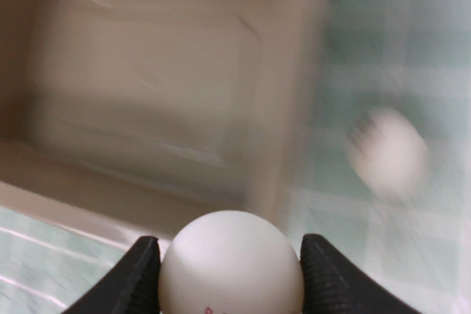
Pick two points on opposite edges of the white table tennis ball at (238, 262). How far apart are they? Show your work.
Physical span ≈ 3.4 cm
Edge pixels: (162, 262), (298, 262)
Span in pixels = 298 - 162 = 136 px
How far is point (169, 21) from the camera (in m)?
0.343
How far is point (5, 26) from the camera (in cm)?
35.0
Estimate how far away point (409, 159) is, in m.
0.237
